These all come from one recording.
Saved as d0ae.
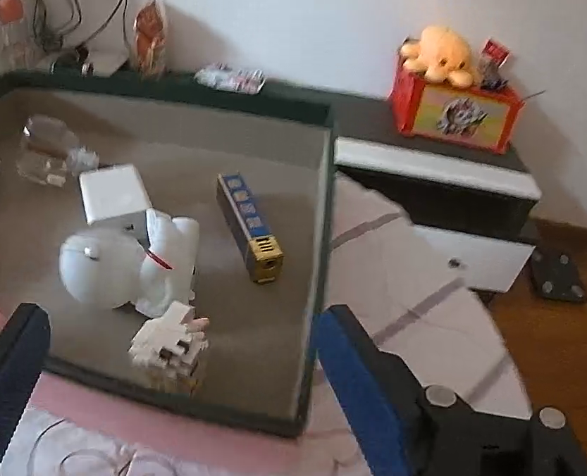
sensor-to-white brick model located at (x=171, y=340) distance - 15.9 cm
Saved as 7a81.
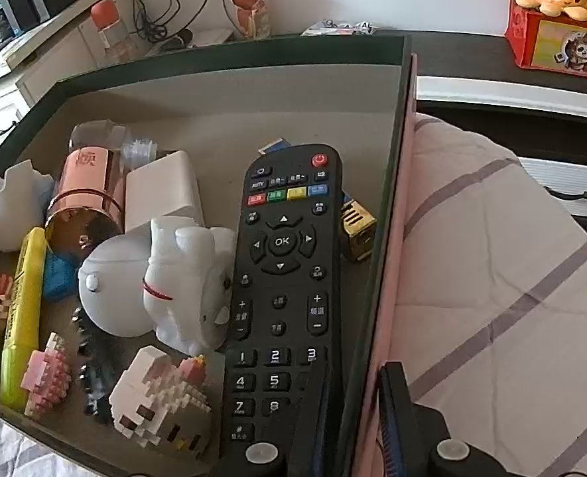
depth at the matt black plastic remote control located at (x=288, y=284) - 14.7 cm
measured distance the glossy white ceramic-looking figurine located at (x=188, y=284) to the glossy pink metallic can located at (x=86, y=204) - 9.0 cm
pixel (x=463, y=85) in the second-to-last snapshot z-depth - 96.6 cm
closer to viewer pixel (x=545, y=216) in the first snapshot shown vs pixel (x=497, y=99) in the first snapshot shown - pixel (x=497, y=99) in the first snapshot shown
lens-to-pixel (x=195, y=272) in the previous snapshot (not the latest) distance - 23.9 cm
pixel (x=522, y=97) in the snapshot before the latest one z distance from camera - 118.5 cm
